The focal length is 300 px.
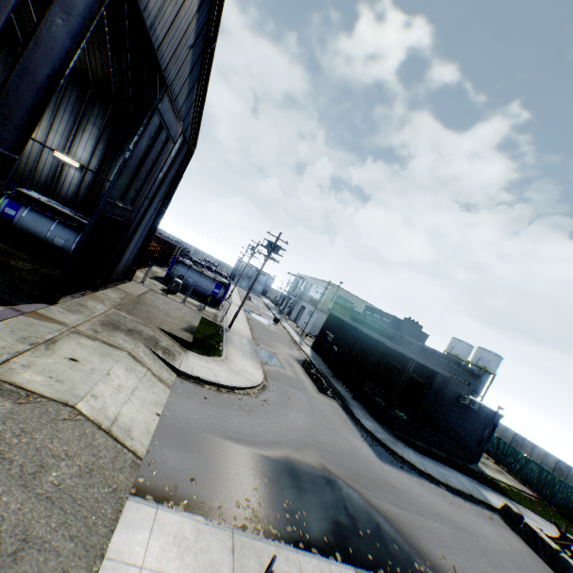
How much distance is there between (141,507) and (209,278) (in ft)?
94.2

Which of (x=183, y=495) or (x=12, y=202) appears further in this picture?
(x=12, y=202)

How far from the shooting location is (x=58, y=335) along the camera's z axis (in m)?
10.9

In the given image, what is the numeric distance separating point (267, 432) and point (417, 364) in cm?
1928

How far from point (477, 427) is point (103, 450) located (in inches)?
1162

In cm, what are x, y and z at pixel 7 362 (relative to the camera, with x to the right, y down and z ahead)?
(-759, 205, 830)

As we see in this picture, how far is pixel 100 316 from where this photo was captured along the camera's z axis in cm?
1426

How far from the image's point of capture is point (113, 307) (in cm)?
1630

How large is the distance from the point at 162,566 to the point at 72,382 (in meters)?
5.46

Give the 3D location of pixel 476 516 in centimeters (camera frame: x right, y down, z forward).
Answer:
(1021, 1237, 1644)

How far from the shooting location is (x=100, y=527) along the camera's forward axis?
19.7 feet

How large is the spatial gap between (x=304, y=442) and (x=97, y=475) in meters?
9.63

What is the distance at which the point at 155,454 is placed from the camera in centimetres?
890

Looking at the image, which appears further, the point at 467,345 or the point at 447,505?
the point at 467,345

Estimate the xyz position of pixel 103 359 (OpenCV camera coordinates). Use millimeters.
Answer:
(-6546, 2595, 10905)

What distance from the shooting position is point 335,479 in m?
12.7

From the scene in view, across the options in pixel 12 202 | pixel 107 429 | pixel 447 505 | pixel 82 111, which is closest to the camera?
pixel 107 429

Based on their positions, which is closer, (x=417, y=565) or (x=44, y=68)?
(x=44, y=68)

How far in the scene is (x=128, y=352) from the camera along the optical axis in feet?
40.5

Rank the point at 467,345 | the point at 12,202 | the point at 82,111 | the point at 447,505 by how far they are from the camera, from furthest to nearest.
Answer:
1. the point at 467,345
2. the point at 82,111
3. the point at 12,202
4. the point at 447,505

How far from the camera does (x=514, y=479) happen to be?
28.7 m

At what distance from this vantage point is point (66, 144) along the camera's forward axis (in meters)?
20.4

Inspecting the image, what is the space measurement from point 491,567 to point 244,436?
11.3m
